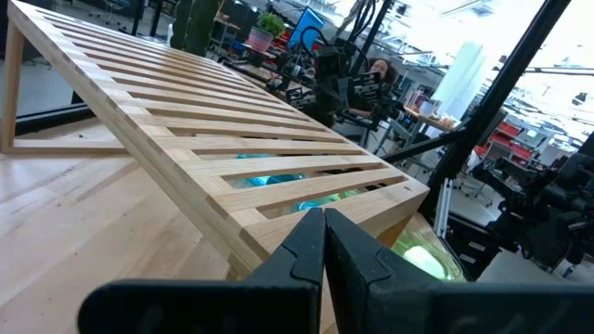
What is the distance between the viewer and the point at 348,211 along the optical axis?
17.6 cm

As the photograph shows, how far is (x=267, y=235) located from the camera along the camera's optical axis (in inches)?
4.70

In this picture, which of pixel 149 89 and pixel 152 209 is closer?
pixel 149 89

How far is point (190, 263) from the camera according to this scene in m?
0.318

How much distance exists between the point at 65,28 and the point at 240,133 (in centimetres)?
20.7

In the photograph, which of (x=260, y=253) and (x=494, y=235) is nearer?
(x=260, y=253)

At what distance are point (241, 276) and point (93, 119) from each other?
20.98 inches

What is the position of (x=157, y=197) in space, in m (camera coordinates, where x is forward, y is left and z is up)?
(0.399, 0.189, -0.037)

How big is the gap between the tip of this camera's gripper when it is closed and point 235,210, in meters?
0.040

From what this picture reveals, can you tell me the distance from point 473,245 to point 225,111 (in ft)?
2.715

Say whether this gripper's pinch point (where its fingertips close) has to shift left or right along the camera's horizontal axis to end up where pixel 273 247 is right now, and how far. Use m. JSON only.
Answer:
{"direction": "left", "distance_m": 0.020}

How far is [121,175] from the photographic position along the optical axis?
406mm

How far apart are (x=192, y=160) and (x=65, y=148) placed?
0.367 meters

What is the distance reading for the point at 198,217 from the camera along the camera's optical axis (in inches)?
5.22

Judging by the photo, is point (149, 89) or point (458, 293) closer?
point (458, 293)

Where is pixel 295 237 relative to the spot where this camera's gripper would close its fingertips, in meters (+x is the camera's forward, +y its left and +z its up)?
(-0.031, 0.011, 0.001)

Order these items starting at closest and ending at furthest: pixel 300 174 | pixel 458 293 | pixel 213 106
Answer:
pixel 458 293 → pixel 300 174 → pixel 213 106

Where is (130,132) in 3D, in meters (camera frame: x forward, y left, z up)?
(0.163, 0.092, 0.020)

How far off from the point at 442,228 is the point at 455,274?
187 millimetres

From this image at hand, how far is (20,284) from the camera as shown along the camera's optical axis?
230mm

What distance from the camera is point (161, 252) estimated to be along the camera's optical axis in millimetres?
316

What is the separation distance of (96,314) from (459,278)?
0.623 metres

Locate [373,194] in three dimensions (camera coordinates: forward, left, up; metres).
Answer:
(0.220, -0.055, -0.018)

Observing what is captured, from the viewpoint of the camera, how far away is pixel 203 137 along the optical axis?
0.182m

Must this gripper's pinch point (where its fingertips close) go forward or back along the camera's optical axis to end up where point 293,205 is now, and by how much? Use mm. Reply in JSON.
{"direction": "forward", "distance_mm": 62}

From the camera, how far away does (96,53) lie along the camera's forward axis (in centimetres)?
24.3

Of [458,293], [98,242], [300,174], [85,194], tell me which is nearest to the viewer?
[458,293]
